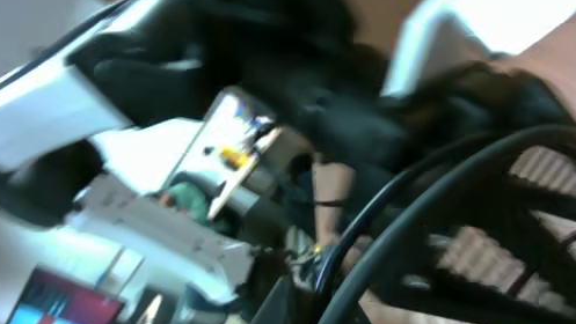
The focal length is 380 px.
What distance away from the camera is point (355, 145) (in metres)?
0.137

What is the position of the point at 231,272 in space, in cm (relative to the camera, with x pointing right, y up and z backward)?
(-6.3, -12.4, -42.7)

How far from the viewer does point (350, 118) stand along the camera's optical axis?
0.468ft

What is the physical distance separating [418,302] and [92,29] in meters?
0.198

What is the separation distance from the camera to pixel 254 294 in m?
0.430

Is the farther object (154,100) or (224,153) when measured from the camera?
(224,153)

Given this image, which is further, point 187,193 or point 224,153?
point 187,193

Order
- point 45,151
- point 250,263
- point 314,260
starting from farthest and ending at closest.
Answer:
1. point 314,260
2. point 250,263
3. point 45,151

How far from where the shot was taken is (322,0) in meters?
0.154

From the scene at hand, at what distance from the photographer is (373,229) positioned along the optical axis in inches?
4.65

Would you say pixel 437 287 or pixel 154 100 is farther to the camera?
pixel 154 100

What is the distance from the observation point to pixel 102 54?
18.9 cm

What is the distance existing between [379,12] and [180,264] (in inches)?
26.32

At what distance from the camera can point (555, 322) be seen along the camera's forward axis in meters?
0.109

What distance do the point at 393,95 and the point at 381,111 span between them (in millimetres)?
11

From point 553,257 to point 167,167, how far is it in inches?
109.13

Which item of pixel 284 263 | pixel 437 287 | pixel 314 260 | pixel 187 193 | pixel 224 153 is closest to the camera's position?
pixel 437 287

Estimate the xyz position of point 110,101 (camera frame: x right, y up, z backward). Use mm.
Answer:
(-97, 33, -211)

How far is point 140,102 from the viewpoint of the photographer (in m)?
0.202

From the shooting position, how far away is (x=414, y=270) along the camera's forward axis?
0.121 metres

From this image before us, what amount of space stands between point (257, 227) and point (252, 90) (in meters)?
2.664

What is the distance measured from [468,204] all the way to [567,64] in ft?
1.359

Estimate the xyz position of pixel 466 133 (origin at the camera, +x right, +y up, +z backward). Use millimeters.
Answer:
(67, 11, -137)
